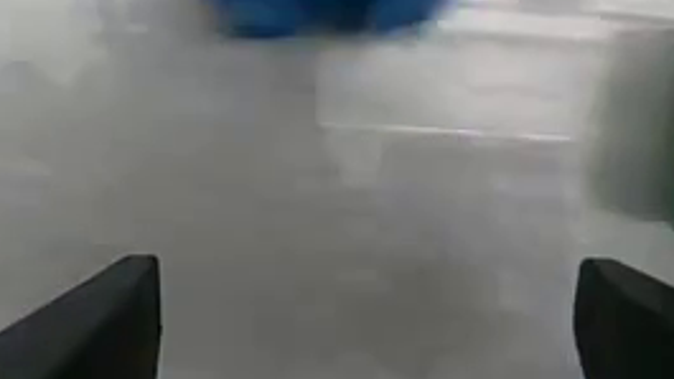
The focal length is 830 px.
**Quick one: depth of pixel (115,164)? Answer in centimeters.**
12.7

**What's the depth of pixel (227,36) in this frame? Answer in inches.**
5.0

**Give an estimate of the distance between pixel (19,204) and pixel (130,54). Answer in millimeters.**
29

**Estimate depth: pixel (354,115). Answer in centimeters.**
13.1

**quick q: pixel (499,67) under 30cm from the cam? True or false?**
true

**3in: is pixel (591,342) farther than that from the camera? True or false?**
true

